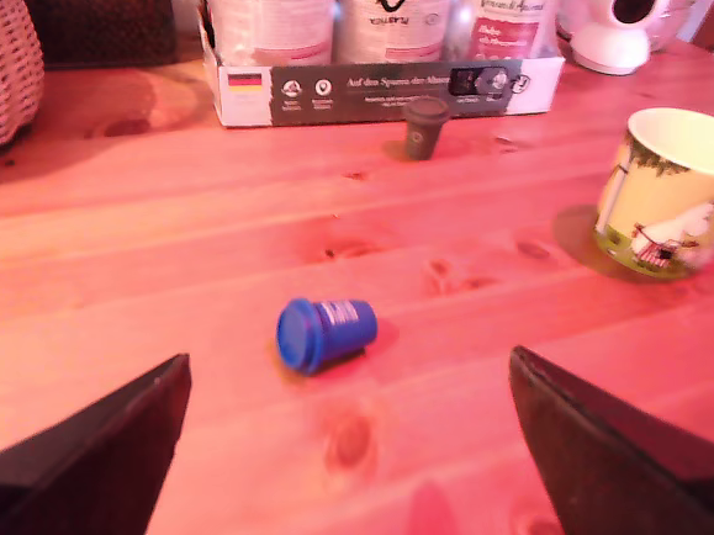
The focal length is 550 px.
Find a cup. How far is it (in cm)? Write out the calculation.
Location: (656, 221)
Opposite edges: (654, 109), (654, 275)
Size in the image = 275 - 109 = 166 px
True size ≈ 10.4 cm
Distance from the camera = focal length · true size / size in the image = 550 · 10.4 / 166 = 34.5 cm
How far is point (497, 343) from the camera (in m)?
0.299
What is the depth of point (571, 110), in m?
0.542
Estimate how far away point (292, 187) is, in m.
0.403
